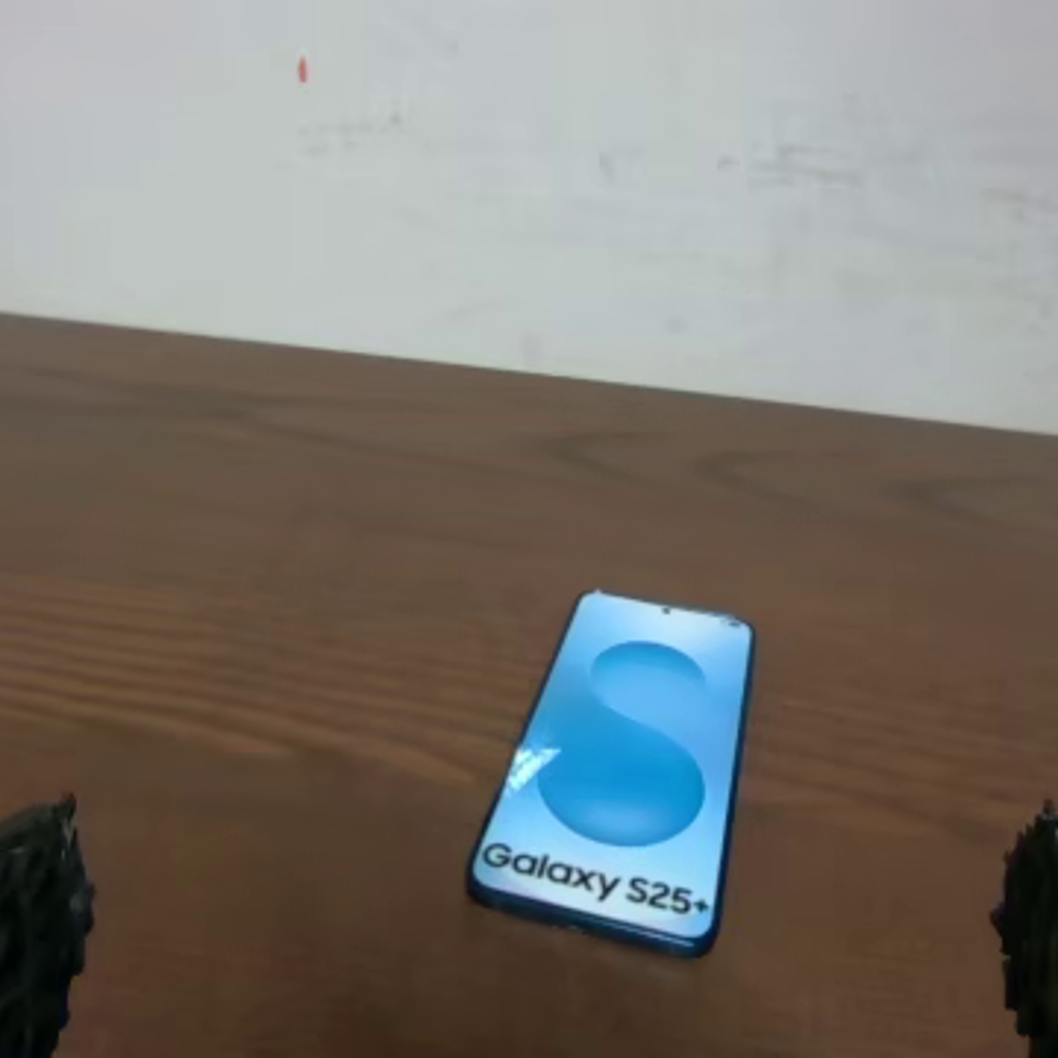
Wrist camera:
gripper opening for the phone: 2.9 in.
